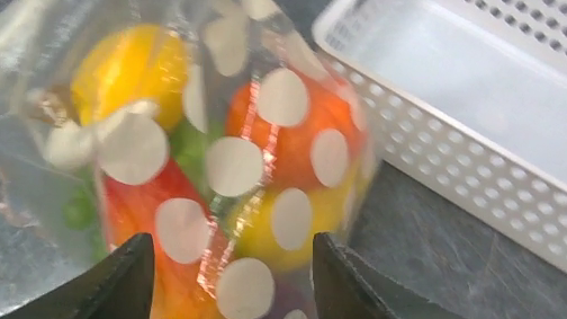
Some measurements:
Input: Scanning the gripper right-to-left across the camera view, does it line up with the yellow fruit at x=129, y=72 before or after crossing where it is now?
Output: after
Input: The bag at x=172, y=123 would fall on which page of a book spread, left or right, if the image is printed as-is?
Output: left
